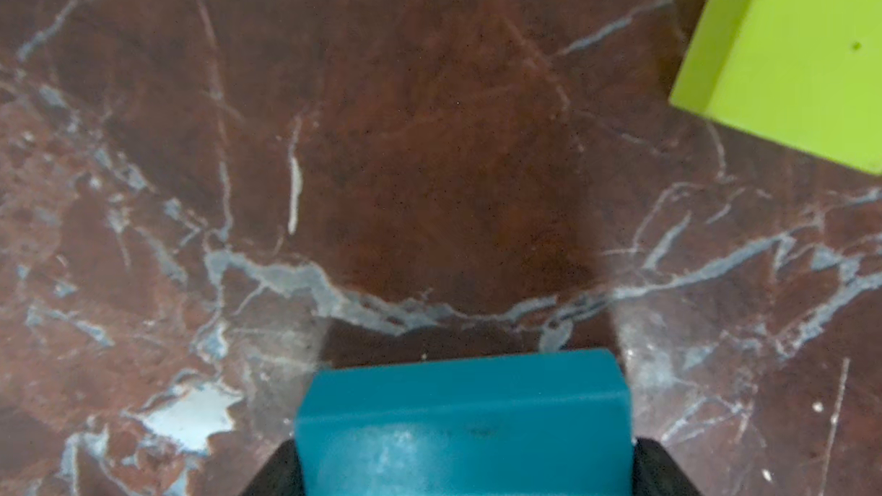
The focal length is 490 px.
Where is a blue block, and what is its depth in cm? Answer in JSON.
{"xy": [482, 453], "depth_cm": 8.5}
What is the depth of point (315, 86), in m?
0.083
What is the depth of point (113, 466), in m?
0.105
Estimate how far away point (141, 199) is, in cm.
8.8
